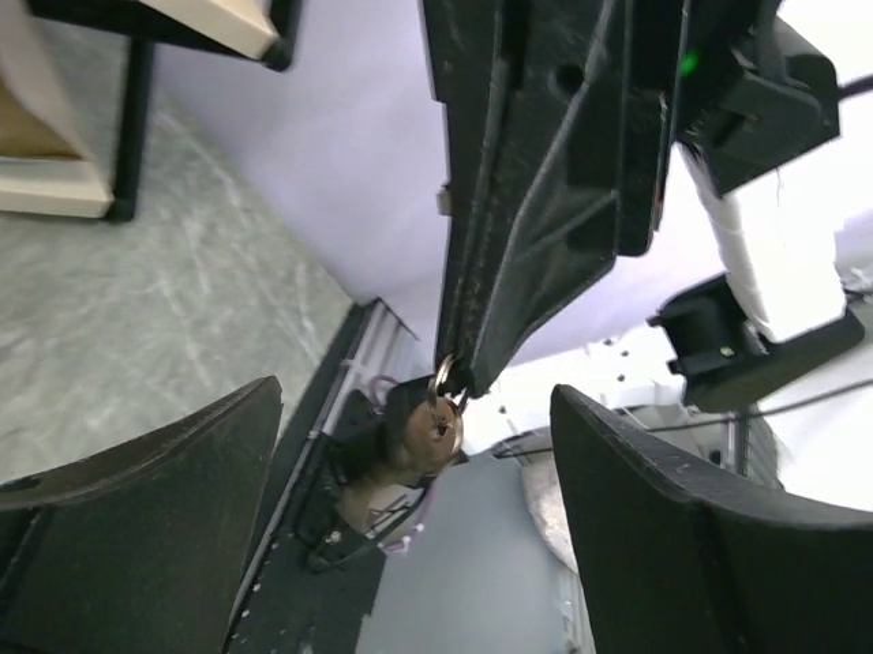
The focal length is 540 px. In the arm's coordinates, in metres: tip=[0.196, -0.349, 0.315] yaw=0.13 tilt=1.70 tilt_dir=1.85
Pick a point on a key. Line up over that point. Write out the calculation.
Key: at (439, 425)
Spot straight below the gripper: (413, 393)
Offset right in the picture ≈ -0.001 m
Offset up in the picture ≈ -0.019 m
Picture right, in the arm's axes = (cos(yaw), sin(yaw)) = (cos(0.13), sin(0.13)) = (0.992, 0.130)
Picture up, in the arm's axes = (-sin(yaw), cos(yaw)) = (-0.130, 0.992)
Move = offset right * picture right + offset up * picture up = -0.001 * (0.992, 0.130) + (-0.019) * (-0.130, 0.992) = (0.001, -0.019) m
New position = tip + move = (0.196, -0.349) + (0.001, -0.019) = (0.197, -0.368) m
Distance to move = sqrt(0.001^2 + (-0.019)^2) = 0.019 m
Lined up before moving (within 0.02 m)? 0.019 < 0.02, so yes
